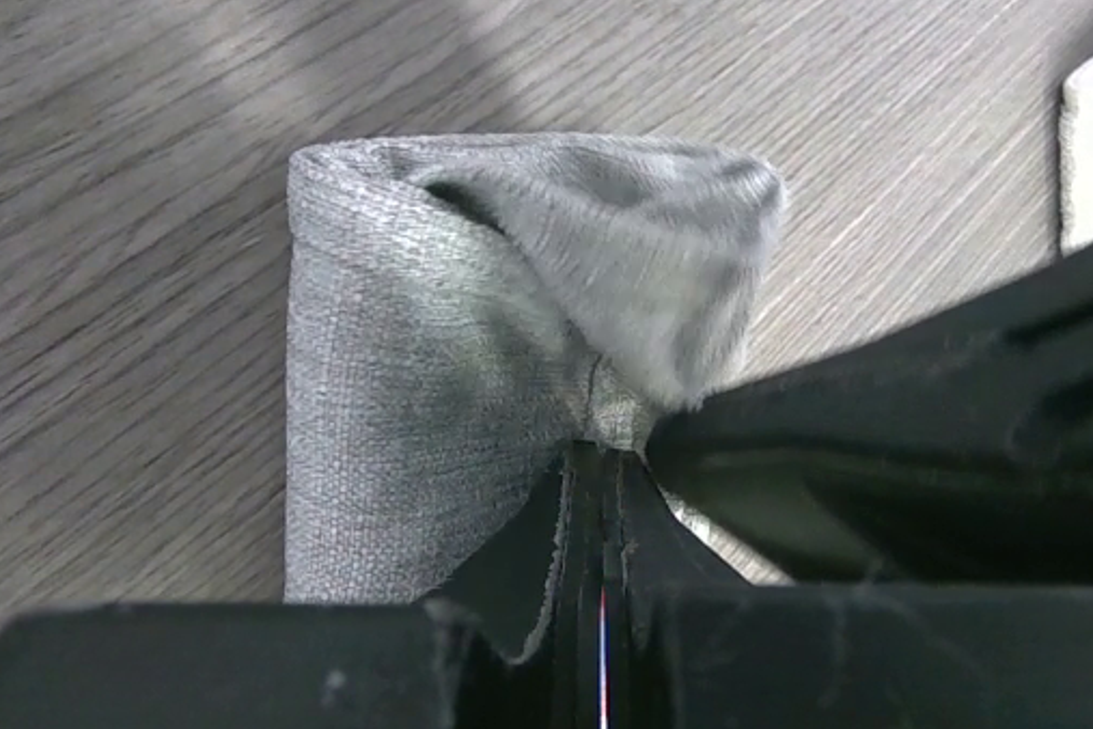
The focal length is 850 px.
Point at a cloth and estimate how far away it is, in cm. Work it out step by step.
Location: (509, 333)
Endpoints: (287, 367), (723, 367)
Apparent span = 723 - 287 = 436 px
Physical span ≈ 7.4 cm
Distance from the camera = focal length · physical span / apparent span = 850 · 7.4 / 436 = 14.4 cm
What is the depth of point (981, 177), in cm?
24.5
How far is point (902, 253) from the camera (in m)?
0.225
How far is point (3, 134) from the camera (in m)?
0.096
